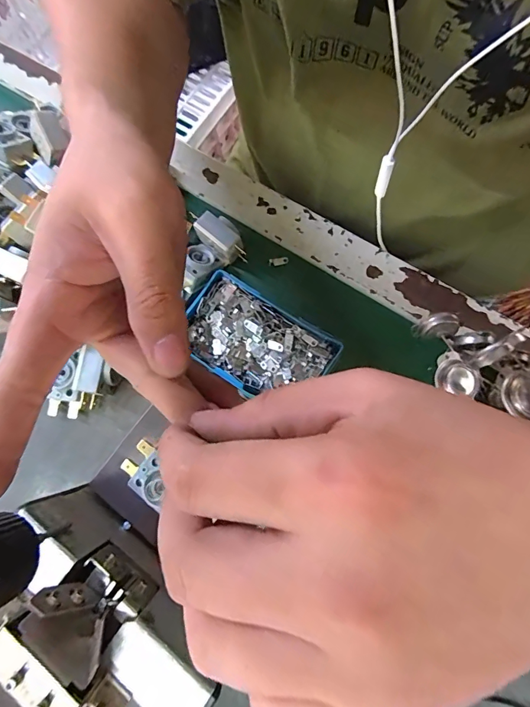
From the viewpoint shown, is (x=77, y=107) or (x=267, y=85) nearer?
(x=77, y=107)

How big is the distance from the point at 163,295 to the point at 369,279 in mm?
220

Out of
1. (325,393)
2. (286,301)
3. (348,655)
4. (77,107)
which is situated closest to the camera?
(348,655)

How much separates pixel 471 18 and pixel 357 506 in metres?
0.231

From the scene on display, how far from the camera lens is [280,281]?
32.8 cm

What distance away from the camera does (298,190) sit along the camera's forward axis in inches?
14.34

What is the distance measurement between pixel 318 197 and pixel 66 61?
214 mm

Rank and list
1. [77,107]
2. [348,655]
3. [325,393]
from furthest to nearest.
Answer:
[77,107], [325,393], [348,655]

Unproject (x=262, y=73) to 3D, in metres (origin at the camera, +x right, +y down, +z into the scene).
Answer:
(-0.003, -0.234, 0.322)

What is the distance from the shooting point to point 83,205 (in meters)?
0.138

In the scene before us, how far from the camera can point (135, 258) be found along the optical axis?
13.7cm

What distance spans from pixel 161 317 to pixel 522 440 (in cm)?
11.9

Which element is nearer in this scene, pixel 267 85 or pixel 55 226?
pixel 55 226

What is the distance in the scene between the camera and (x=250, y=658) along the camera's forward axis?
101 mm

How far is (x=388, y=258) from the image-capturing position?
323mm

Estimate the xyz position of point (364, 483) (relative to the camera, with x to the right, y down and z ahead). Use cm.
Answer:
(2.2, 2.9, 9.2)

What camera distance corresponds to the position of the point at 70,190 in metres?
0.141

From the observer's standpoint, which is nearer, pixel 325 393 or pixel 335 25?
pixel 325 393

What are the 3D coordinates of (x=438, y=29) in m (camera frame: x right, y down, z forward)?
(0.089, -0.166, 0.199)

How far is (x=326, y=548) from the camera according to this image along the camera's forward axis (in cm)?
9.3

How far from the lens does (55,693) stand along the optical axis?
159mm

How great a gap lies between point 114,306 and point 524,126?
0.770 feet

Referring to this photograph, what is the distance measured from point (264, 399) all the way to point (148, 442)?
0.466 ft
